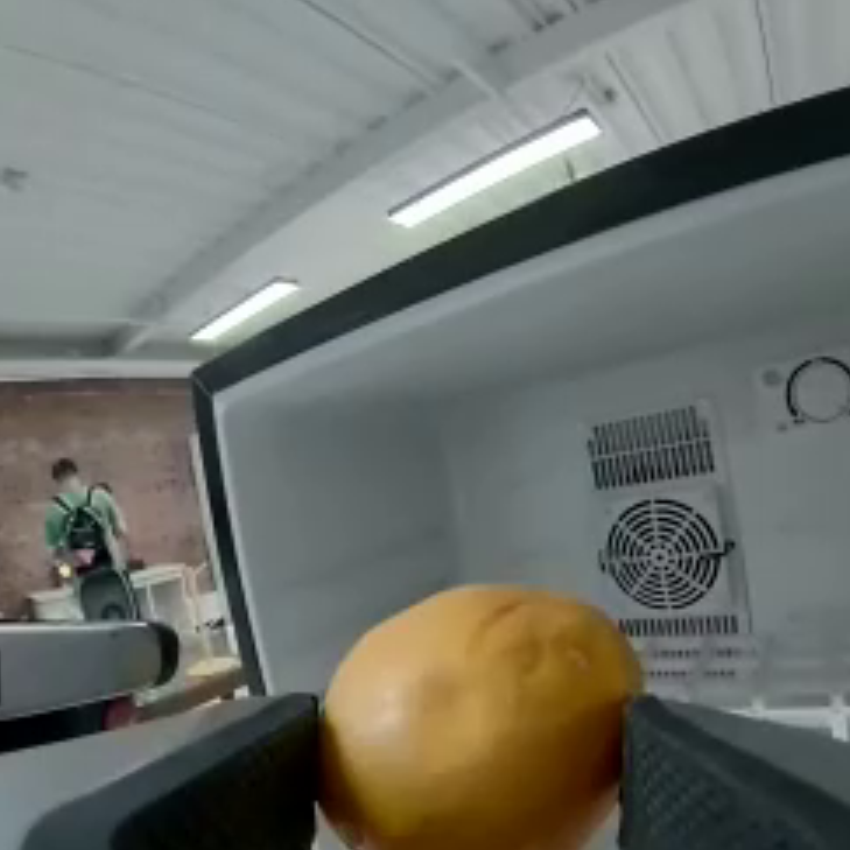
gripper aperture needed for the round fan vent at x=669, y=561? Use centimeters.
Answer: 8.3
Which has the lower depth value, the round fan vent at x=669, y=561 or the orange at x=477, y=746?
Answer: orange
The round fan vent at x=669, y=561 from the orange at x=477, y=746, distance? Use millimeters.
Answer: 303
